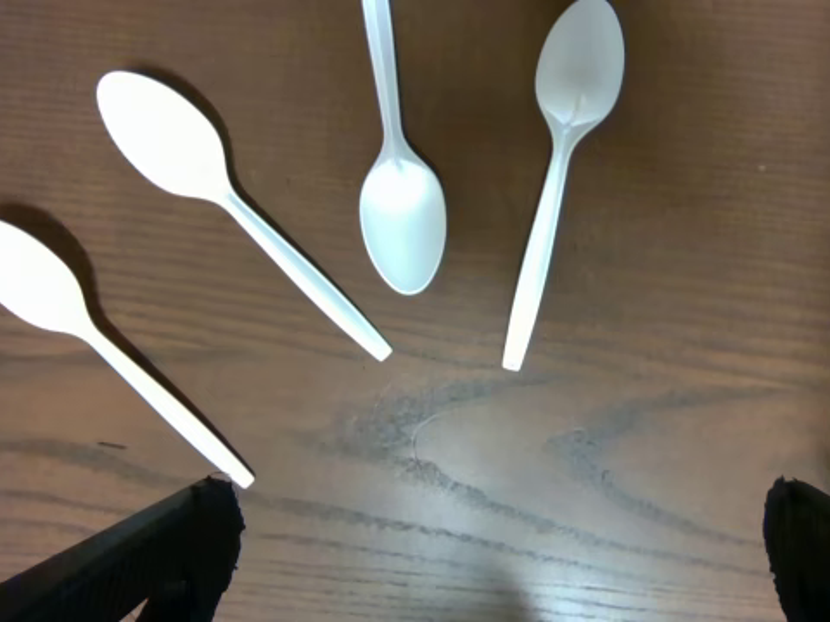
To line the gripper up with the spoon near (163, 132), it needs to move fifteen centimetres left.
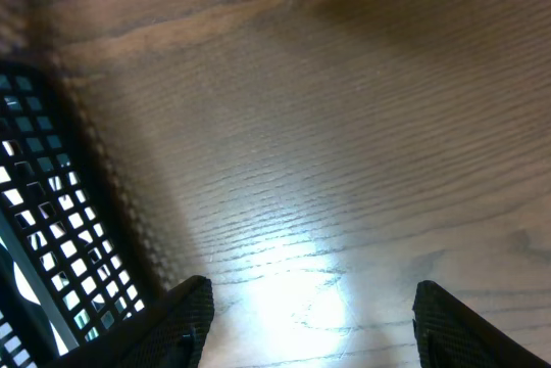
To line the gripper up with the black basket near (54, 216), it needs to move fourteen centimetres left.
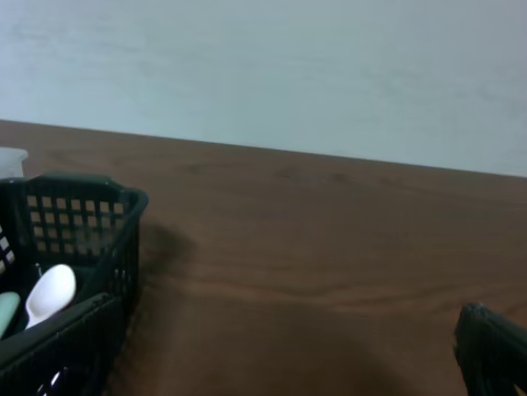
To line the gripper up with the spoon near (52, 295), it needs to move nineteen centimetres left.
